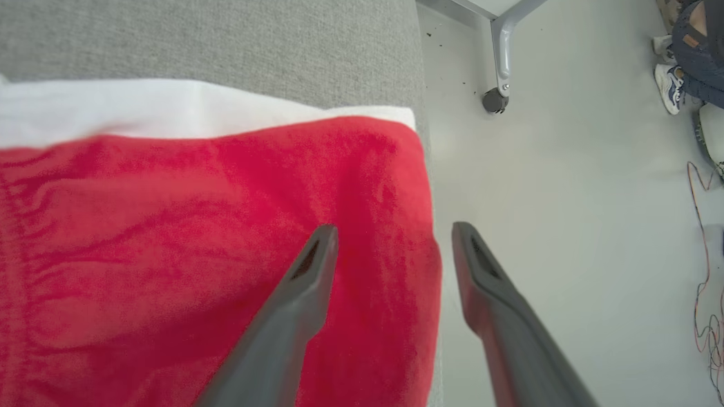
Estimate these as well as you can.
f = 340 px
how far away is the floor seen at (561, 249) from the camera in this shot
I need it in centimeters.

101.1 centimeters.

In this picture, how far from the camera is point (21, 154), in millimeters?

120 millimeters.

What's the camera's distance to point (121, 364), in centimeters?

12.2 centimeters.

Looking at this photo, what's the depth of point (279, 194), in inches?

6.1 inches.

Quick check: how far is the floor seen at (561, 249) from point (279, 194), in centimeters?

108.6 centimeters.

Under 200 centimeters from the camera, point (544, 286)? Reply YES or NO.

YES.

